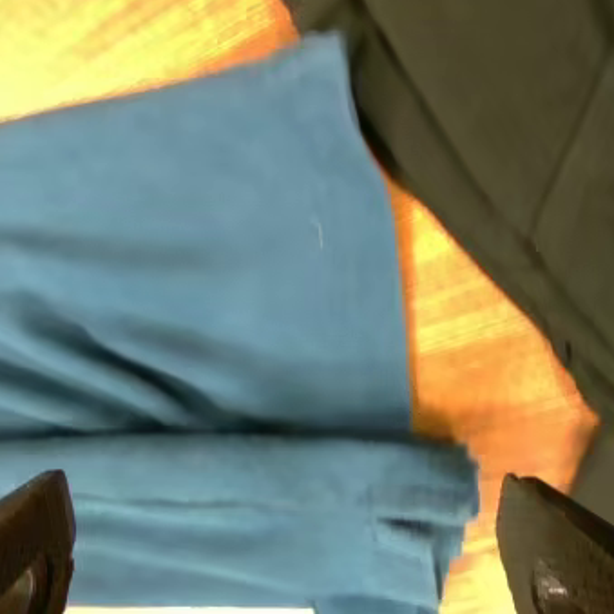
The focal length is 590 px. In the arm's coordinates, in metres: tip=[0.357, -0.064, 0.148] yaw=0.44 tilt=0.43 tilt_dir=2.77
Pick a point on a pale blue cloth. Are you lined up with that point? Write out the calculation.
Pale blue cloth: pixel (80, 294)
Where the gripper would land: (414, 325)
Offset right in the picture ≈ -0.163 m
Offset up in the picture ≈ 0.006 m
Picture right, in the arm's axes = (cos(yaw), sin(yaw)) = (cos(0.44), sin(0.44)) = (0.905, 0.426)
Picture up, in the arm's axes = (-sin(yaw), cos(yaw)) = (-0.426, 0.905)
Move = offset right × picture right + offset up × picture up = -0.163 × (0.905, 0.426) + 0.006 × (-0.426, 0.905) = (-0.150, -0.064) m
Target = tip + move = (0.357, -0.064) + (-0.150, -0.064) = (0.207, -0.128) m
Distance to move = √((-0.150)² + (-0.064)²) = 0.163 m
Lined up (within 0.02 m)? 0.163 ≥ 0.02, so no
